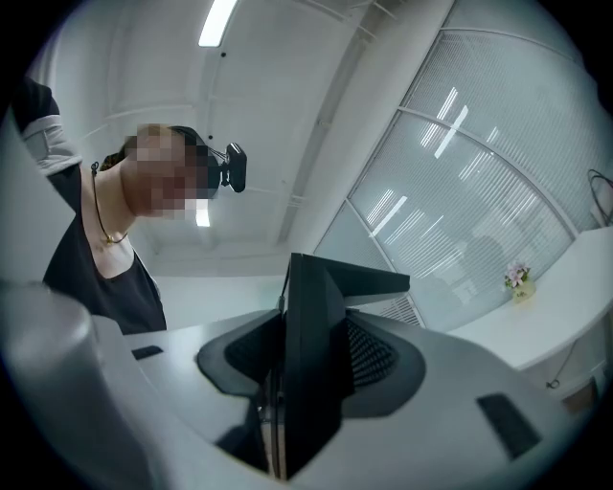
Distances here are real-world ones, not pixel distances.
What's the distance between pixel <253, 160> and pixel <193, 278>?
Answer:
approx. 2.49 m
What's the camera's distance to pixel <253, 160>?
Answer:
approx. 1.89 m
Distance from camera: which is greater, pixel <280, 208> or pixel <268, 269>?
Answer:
pixel <268, 269>
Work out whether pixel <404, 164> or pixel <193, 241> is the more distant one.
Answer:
pixel <193, 241>
